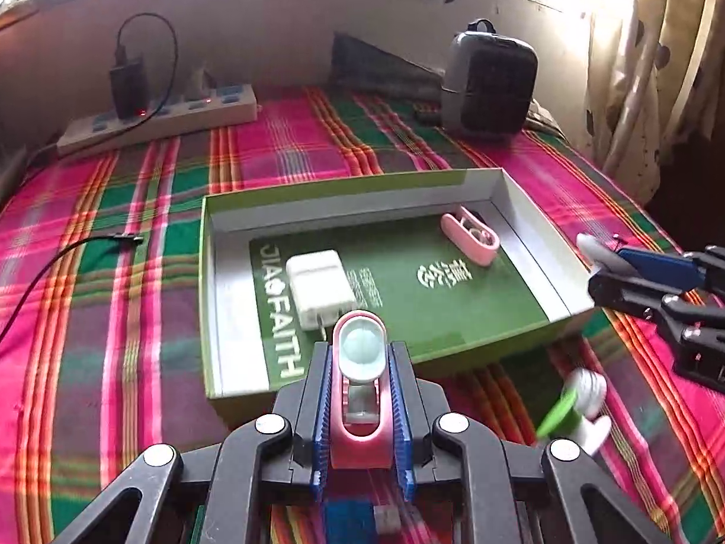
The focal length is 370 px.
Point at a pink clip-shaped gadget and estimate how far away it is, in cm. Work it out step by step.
Location: (473, 238)
Endpoints: (443, 214), (495, 256)
Size in pixels = sqrt((495 - 443)**2 + (256 - 214)**2) = 67 px
True size ~ 5.0 cm
Depth = focal length * true size / size in pixels = 370 * 5.0 / 67 = 27.6 cm
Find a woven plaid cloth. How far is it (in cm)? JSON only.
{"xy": [95, 374], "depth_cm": 17.0}
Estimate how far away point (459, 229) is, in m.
0.261
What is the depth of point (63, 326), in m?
0.187
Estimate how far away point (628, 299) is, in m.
0.136
